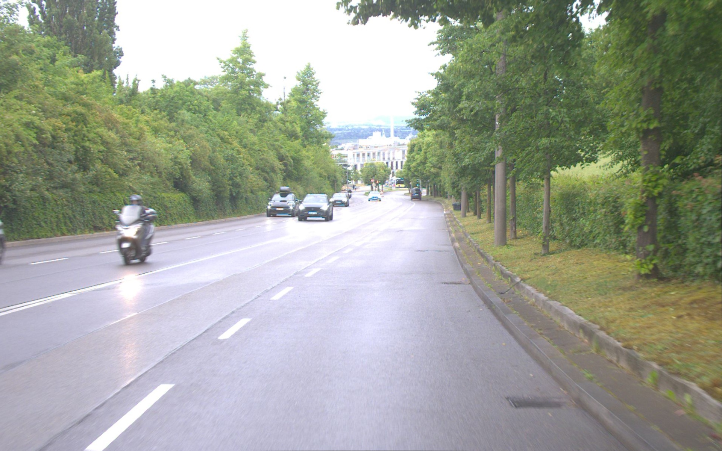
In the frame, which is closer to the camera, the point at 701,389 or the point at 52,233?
the point at 701,389

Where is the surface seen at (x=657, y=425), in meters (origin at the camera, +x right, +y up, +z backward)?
(1.90, -1.29, -8.17)

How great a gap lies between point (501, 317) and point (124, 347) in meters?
5.55

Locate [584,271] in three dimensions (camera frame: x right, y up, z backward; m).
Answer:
(3.33, -0.74, -19.02)

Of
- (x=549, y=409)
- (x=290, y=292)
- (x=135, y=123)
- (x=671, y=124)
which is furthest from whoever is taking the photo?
(x=135, y=123)

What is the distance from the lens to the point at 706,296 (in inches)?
528

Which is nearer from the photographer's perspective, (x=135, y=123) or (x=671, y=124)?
(x=671, y=124)

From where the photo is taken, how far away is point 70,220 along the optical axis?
44.5 m

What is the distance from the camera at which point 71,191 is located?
45.3 metres

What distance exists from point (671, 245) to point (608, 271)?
1.90 meters

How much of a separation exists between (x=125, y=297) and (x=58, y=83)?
34.7m

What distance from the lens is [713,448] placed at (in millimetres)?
7347

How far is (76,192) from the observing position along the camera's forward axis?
45.6 meters

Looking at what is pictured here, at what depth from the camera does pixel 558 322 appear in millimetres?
14765

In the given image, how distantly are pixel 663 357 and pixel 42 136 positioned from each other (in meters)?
33.9

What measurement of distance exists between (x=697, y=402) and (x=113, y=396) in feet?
14.8

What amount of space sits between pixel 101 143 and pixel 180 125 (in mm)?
23776

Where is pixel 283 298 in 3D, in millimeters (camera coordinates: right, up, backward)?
(-1176, -1204, -20125)

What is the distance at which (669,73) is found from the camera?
1489 cm

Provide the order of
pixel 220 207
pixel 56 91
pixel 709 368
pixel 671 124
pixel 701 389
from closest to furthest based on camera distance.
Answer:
pixel 701 389 < pixel 709 368 < pixel 671 124 < pixel 56 91 < pixel 220 207

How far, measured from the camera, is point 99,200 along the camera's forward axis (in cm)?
4855

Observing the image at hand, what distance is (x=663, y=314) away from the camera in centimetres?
1276

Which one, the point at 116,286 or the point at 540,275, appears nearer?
the point at 540,275
